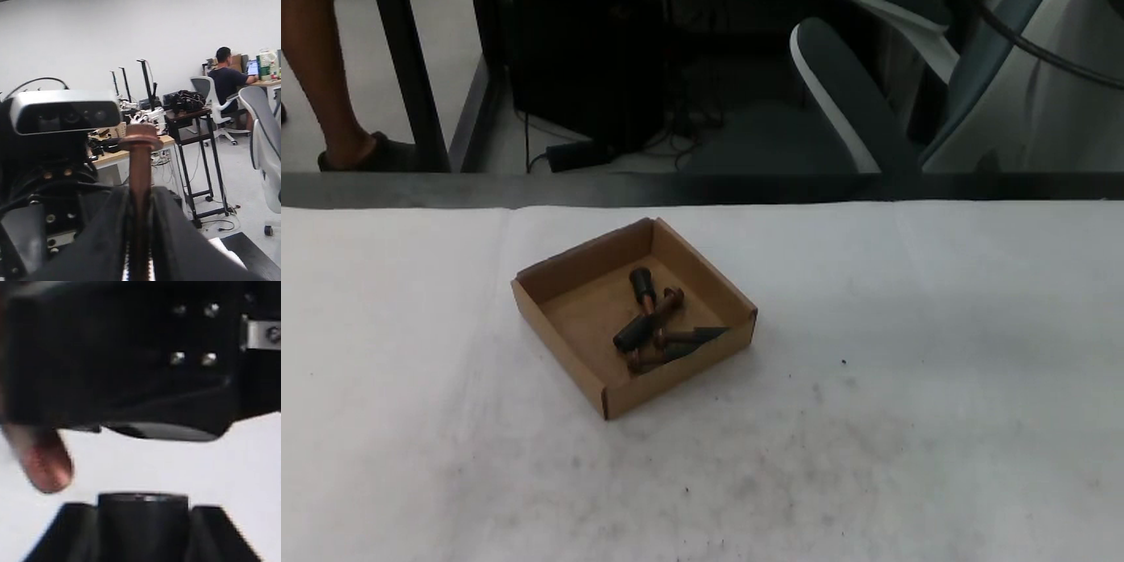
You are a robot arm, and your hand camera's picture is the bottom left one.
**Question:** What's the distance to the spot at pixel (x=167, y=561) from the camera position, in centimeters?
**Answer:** I'd say 10.6cm.

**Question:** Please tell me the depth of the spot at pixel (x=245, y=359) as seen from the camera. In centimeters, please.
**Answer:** It's roughly 14.4cm from the lens.

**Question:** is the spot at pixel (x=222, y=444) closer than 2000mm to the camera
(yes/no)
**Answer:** yes

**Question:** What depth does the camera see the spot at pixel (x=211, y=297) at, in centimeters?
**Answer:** Its depth is about 13.5cm.

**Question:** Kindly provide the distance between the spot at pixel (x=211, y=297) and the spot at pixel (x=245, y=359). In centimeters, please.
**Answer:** About 1.8cm.

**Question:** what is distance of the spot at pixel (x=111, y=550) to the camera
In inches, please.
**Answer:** It's 4.2in away.

